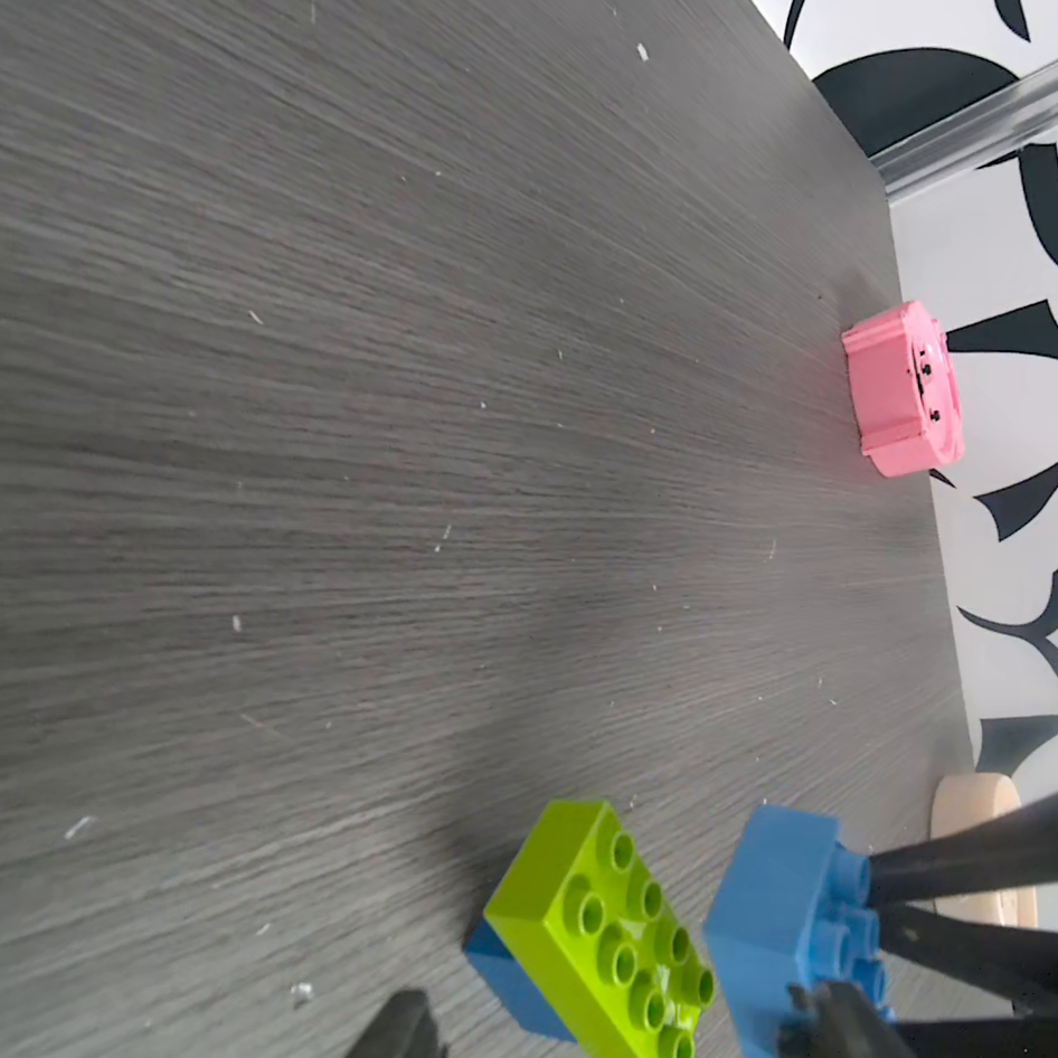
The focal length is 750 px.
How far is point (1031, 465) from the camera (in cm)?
64.5
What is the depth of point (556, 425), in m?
0.244
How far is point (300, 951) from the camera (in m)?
0.152
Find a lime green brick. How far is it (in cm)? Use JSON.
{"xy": [579, 914], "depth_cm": 14.8}
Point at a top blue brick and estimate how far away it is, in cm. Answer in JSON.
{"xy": [795, 932], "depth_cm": 12.5}
